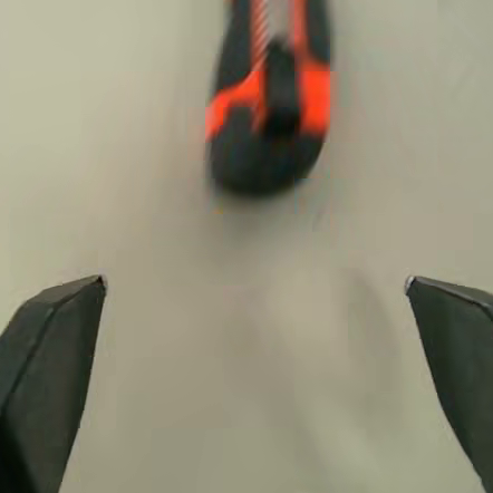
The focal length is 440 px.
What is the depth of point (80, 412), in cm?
8.3
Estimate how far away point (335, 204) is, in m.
0.142
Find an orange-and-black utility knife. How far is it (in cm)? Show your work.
Location: (269, 110)
Edges: (214, 95), (329, 99)
Size in pixels = sqrt((329 - 214)**2 + (99 - 95)**2) = 115 px
Physical size ~ 3.5 cm
Depth = focal length * physical size / size in pixels = 440 * 3.5 / 115 = 13.4 cm
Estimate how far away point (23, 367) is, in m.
0.062
